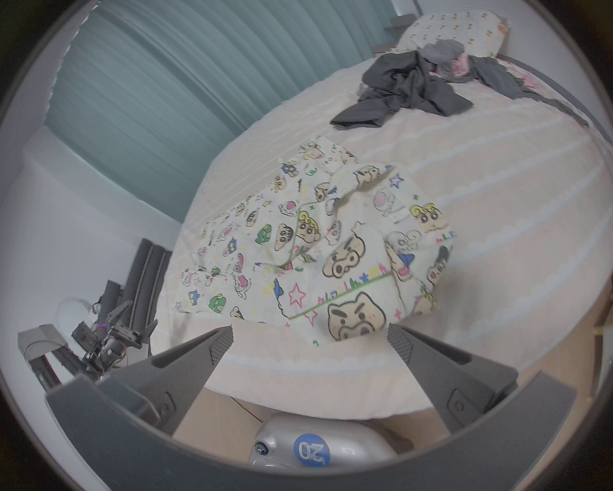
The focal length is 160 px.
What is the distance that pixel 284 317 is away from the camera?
0.212 metres

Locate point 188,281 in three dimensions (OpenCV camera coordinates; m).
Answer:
(-0.314, 0.095, 0.378)

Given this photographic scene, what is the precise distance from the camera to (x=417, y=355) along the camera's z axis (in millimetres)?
60

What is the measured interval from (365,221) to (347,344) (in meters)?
0.158

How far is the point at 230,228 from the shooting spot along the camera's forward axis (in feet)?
1.403

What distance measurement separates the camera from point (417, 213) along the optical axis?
18.2cm

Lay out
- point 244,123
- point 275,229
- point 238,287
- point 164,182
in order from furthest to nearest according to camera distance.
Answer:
1. point 164,182
2. point 244,123
3. point 275,229
4. point 238,287

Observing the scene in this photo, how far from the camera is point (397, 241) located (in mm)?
187

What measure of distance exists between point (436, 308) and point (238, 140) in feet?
4.488

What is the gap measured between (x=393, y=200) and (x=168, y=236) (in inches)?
102.43

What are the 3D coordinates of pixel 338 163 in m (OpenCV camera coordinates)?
(0.063, -0.158, 0.295)

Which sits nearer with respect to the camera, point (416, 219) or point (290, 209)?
point (416, 219)

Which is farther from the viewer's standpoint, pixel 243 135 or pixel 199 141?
pixel 199 141

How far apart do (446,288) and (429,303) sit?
0.113 ft

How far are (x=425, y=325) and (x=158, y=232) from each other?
2617 millimetres

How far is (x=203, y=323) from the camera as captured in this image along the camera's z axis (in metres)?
0.322

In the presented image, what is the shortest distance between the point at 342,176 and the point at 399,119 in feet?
0.723

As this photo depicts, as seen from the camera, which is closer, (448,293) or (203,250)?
(448,293)

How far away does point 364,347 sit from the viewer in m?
0.157

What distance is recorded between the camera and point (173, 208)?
183.0 centimetres

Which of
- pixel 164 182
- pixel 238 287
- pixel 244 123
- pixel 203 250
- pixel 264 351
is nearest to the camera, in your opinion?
pixel 264 351

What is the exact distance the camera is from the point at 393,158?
0.243 metres

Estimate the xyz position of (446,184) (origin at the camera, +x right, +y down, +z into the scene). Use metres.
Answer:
(0.196, -0.085, 0.179)
